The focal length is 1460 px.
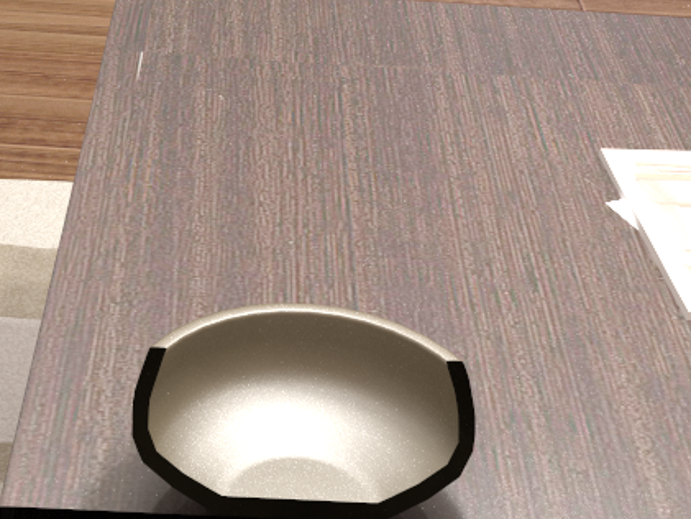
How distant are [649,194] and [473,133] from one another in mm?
163

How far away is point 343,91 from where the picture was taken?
4.41ft

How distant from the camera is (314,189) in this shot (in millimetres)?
1192

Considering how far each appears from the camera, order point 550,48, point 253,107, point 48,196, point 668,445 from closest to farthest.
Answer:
point 668,445
point 253,107
point 550,48
point 48,196

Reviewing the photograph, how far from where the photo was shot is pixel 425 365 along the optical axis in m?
0.90

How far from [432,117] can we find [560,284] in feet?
0.87

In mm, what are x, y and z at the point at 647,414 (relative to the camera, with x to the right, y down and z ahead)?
(197, 103, 994)

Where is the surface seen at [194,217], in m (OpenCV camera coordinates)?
(-0.12, -0.03, 1.14)

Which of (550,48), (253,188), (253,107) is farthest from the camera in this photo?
(550,48)

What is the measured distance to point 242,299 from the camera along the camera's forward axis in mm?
1052

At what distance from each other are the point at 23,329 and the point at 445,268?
36.7 inches

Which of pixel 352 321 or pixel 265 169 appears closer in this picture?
pixel 352 321

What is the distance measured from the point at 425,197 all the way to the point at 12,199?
3.68ft

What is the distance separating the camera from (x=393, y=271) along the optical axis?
3.62 feet

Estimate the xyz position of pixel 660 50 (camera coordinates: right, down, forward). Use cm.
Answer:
(31, -21, 149)

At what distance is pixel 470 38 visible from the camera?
4.81ft

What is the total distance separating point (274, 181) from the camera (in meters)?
1.20

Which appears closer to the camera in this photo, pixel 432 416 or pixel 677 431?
pixel 432 416

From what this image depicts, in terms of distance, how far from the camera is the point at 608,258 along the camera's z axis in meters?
1.15

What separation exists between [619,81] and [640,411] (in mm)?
503

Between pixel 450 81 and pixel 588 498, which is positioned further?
pixel 450 81

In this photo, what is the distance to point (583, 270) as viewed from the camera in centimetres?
113

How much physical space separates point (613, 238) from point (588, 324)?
0.41ft
